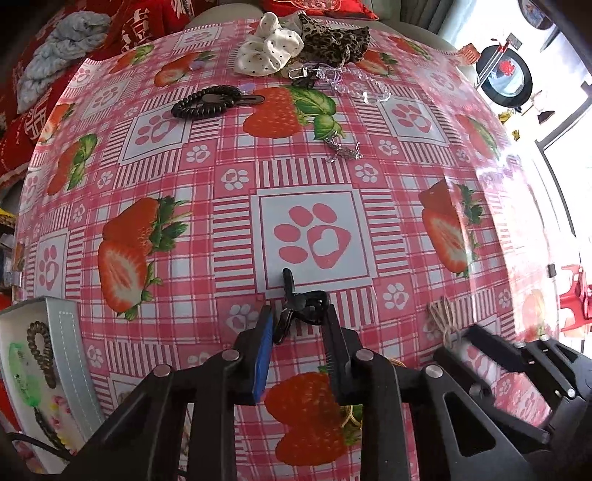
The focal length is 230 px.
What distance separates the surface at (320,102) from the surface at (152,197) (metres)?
Somewhere around 0.17 m.
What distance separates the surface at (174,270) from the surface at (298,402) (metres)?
Somewhere around 0.11 m.
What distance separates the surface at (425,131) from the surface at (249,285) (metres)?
Somewhere around 0.22 m.
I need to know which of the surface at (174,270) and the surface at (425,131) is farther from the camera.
The surface at (425,131), by depth.
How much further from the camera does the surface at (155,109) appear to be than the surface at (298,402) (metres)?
0.05 m.
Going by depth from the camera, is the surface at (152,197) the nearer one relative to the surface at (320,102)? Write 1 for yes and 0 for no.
1
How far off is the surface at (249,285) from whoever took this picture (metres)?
0.13 m.
